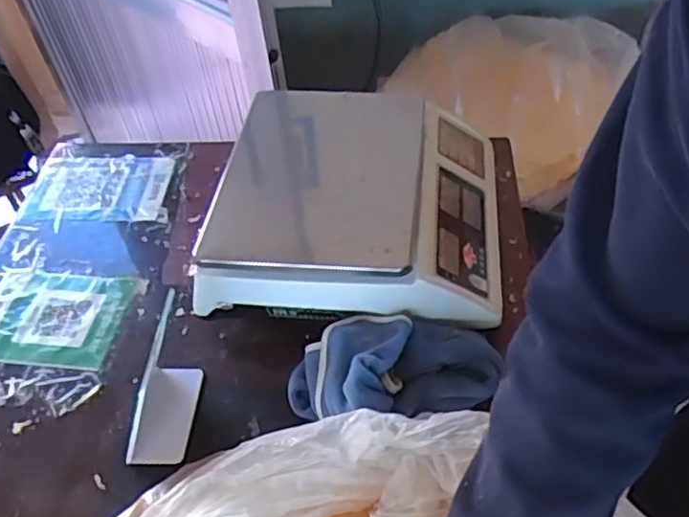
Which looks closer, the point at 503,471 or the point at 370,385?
the point at 503,471

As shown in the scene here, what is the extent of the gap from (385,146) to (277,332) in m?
0.267

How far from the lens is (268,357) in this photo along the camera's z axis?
0.744 m

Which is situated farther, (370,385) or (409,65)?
(409,65)

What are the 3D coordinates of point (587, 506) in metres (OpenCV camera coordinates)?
(0.148, 0.151, 0.380)

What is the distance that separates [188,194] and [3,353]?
311 mm

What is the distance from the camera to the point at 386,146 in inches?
31.92

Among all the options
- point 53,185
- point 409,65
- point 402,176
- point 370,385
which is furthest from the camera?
point 409,65

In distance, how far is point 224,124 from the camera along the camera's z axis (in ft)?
6.293

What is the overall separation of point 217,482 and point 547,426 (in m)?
0.292

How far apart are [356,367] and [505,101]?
821 mm

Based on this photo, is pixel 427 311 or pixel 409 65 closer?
pixel 427 311

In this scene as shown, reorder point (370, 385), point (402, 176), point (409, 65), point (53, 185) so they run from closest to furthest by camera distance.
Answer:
point (370, 385) → point (402, 176) → point (53, 185) → point (409, 65)

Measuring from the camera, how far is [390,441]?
1.848 feet

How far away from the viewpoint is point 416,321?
66.9cm

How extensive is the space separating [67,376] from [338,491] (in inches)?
13.69

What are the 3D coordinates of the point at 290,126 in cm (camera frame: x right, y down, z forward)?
(-6.4, -16.0, 80.2)

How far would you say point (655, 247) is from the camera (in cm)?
32.8

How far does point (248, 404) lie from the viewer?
2.276 ft

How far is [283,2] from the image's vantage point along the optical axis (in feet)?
4.905

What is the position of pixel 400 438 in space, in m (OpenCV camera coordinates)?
(0.049, 0.155, 0.548)

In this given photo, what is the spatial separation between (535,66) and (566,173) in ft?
0.794

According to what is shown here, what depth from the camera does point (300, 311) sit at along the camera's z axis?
0.703 metres
